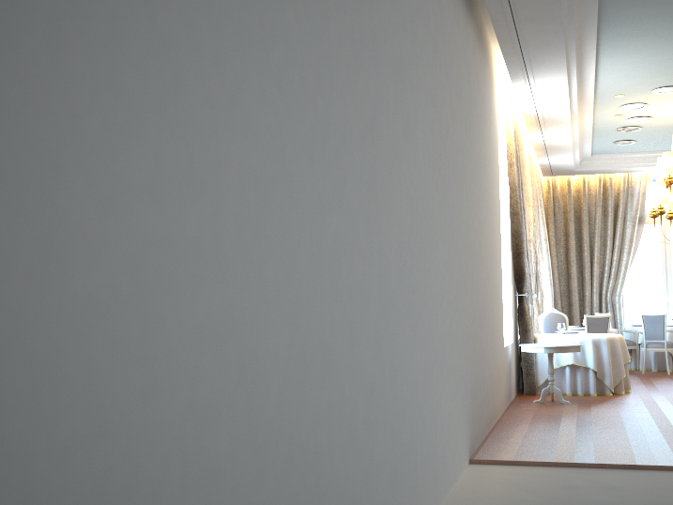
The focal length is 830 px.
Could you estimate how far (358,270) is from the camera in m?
3.81

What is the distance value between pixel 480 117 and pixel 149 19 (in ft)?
23.0

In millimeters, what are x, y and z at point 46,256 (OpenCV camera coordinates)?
(-556, 8, 1625)

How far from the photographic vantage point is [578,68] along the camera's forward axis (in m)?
10.2

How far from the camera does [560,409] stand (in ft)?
33.7

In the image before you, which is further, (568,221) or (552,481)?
(568,221)

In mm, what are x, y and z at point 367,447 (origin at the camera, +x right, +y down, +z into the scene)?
(145, 902, 3888)

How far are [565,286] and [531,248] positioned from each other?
4.26m

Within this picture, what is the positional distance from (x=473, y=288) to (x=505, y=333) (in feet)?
14.1

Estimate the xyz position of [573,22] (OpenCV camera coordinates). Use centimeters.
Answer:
(238, -230, 817)

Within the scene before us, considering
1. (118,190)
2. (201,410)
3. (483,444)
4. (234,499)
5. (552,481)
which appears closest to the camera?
(118,190)

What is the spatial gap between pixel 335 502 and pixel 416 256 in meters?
2.07

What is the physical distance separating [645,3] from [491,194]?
2637 mm

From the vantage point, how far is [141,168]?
1.97 m

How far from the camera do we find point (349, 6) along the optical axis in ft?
12.5

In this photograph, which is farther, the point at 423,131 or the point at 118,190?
the point at 423,131

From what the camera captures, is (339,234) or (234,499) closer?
(234,499)

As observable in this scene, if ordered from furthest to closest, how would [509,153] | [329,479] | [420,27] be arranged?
[509,153] → [420,27] → [329,479]

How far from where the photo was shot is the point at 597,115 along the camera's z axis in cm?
1323

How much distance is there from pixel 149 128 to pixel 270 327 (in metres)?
0.94

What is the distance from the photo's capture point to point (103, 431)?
5.91ft

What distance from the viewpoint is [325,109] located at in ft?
11.1

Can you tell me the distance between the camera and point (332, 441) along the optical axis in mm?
3371
